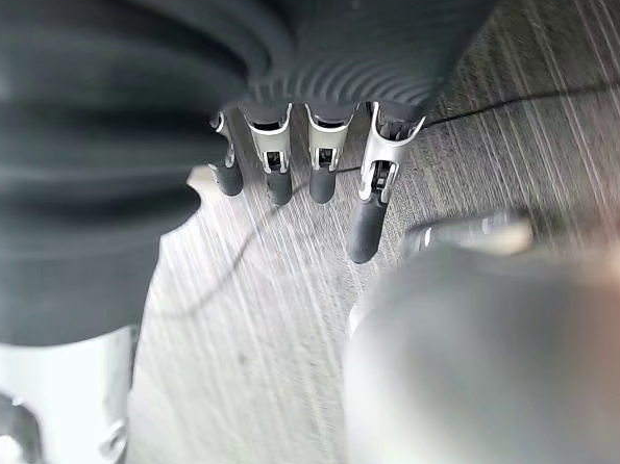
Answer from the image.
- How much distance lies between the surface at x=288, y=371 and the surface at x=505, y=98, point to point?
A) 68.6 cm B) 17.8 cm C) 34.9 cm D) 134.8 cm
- A
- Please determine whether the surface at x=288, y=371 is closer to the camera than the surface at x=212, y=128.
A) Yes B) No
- B
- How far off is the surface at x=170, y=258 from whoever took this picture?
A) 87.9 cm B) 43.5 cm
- A
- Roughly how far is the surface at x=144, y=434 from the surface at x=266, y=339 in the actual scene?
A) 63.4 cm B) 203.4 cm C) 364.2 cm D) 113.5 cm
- A
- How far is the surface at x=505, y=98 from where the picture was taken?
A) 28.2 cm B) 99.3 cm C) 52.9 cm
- C
